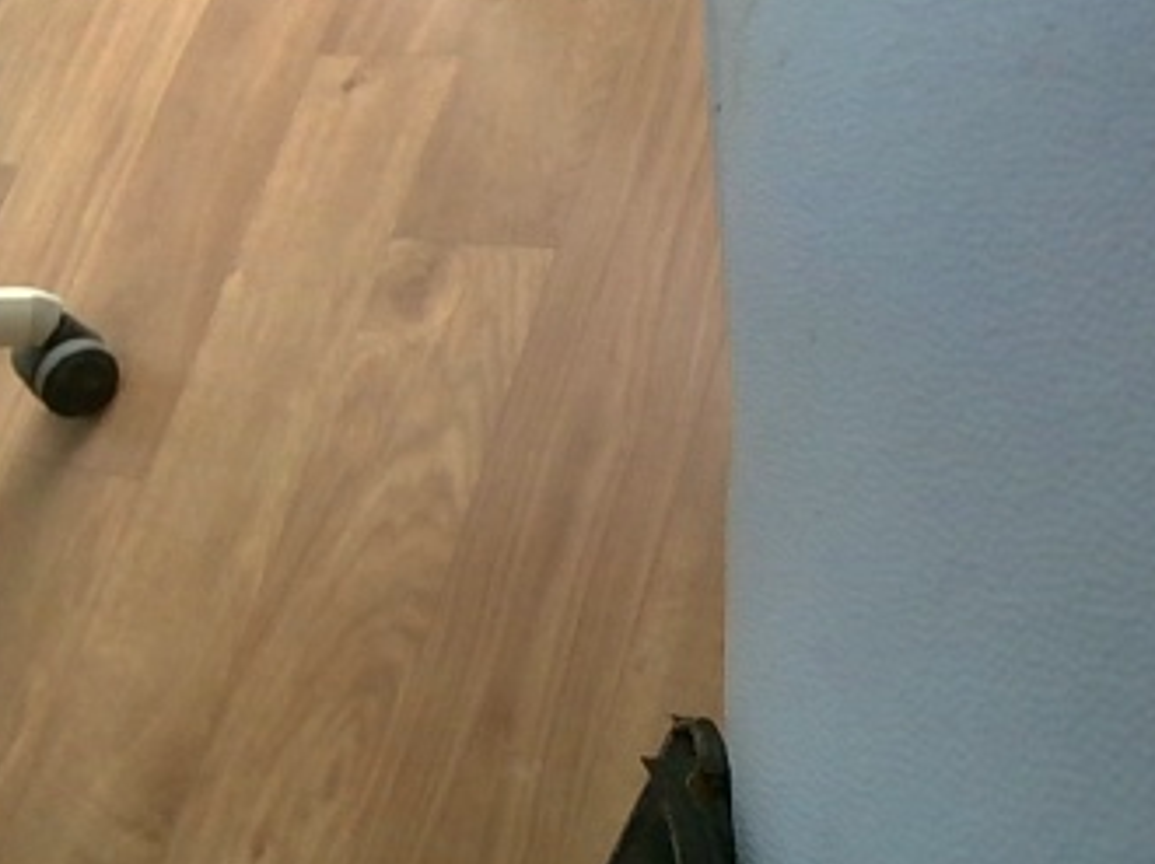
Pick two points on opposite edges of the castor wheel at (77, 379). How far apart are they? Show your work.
Real size ≈ 4.9 cm
Edges: (45, 337), (100, 409)
Size in pixels = √((100 - 45)² + (409 - 337)²) = 91 px
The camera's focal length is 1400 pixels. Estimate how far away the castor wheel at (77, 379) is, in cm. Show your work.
Distance from the camera = focal length · real size / size in pixels = 1400 · 4.9 / 91 = 75.4 cm
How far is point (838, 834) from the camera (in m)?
0.07
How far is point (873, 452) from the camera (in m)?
0.07
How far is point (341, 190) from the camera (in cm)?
75.9
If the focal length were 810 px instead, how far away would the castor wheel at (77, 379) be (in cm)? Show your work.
Distance from the camera = focal length · real size / size in pixels = 810 · 4.9 / 91 = 43.6 cm
